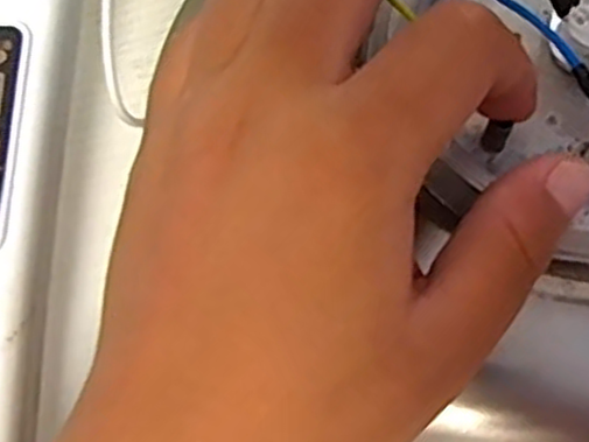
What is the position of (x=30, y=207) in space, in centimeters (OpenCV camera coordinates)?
(-6.7, -0.4, 21.6)

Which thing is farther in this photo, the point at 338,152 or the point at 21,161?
the point at 21,161

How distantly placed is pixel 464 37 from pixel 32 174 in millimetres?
119

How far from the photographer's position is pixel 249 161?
0.155 metres

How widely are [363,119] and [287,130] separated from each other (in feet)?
0.046

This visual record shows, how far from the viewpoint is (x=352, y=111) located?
151mm

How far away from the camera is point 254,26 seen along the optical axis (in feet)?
0.540

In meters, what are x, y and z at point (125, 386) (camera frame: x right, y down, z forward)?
(-0.033, 0.032, 0.165)

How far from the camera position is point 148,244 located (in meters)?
0.172

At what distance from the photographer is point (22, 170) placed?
0.704ft

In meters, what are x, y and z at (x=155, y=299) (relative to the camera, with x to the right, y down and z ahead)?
(-0.027, 0.015, 0.165)

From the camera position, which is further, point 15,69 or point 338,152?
point 15,69

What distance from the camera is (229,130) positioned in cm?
16.0

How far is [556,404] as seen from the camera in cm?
21.4

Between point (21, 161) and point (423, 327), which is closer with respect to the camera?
point (423, 327)

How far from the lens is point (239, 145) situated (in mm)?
158

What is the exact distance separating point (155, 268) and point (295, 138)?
0.132 ft

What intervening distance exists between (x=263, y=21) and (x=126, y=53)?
152 mm

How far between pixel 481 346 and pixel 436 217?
4.2 cm

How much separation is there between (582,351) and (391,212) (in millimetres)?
99

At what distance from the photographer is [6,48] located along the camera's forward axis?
0.721 ft
